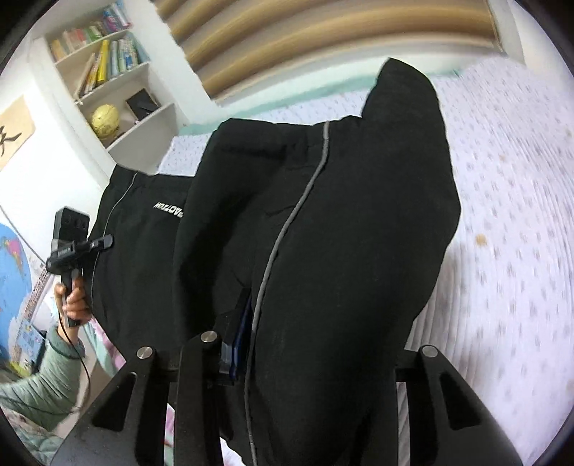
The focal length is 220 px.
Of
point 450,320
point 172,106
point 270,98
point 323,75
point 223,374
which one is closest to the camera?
point 223,374

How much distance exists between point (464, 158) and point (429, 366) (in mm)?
446

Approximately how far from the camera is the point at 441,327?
191 mm

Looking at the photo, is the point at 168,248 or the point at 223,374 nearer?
the point at 223,374

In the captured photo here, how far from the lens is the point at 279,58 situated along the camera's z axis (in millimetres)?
685

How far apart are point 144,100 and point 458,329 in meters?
1.639

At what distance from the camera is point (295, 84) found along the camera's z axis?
2.633ft

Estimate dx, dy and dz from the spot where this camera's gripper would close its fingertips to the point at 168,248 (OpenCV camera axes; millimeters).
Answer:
(-120, -27, 71)

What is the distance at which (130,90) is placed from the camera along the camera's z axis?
34.92 inches

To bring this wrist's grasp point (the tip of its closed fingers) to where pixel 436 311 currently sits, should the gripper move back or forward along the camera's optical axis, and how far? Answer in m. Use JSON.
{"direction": "forward", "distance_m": 0.077}

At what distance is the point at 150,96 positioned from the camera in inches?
41.12

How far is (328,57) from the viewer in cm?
63.3

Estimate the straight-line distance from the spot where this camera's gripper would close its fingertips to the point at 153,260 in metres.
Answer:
0.160

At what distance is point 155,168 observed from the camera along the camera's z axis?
3.716 ft

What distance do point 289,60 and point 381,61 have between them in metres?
0.366

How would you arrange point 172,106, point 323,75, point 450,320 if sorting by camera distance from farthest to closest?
1. point 172,106
2. point 323,75
3. point 450,320

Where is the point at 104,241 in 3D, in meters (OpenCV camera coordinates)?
(-0.260, 0.003, 0.237)

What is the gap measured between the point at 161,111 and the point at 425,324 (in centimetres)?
155.8

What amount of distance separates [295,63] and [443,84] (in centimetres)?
57.4

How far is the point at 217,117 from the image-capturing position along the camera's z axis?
3.555 ft

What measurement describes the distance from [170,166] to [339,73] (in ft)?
3.142

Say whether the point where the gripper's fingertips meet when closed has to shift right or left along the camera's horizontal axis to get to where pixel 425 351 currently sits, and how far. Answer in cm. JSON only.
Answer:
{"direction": "right", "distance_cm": 5.2}

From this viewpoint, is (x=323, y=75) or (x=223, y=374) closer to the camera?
(x=223, y=374)

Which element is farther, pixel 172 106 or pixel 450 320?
pixel 172 106

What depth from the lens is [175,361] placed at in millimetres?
66

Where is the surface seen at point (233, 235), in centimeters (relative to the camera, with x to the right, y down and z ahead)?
(-4.2, -0.3, 16.9)

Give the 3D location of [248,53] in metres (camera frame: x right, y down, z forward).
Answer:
(-0.167, -0.798, 0.691)
